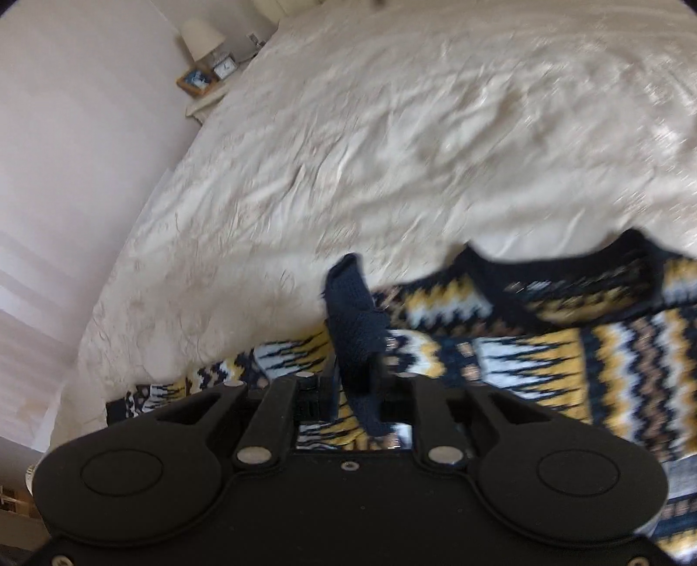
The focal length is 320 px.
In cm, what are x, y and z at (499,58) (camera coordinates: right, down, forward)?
(25.0, -38.9, 41.2)

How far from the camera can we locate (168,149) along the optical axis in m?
1.343

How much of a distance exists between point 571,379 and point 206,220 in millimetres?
561

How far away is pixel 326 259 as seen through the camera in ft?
1.152

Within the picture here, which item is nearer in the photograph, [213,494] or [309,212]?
[213,494]

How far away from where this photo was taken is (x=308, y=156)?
47.4cm

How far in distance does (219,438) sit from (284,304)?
28.7cm

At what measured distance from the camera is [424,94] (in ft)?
1.428

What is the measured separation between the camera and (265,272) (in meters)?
0.385

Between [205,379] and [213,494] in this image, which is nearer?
[213,494]

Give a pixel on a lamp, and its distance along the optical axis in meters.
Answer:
(201,34), 1.146 meters

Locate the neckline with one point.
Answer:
(566, 278)

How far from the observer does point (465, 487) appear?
0.155ft

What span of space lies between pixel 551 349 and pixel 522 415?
0.175m

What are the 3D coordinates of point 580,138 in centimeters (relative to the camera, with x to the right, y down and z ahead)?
(26.1, -16.8, 27.5)

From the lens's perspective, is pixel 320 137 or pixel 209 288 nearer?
pixel 209 288

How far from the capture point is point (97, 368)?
0.455m

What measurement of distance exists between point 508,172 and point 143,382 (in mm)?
562

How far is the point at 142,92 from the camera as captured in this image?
3.764 feet
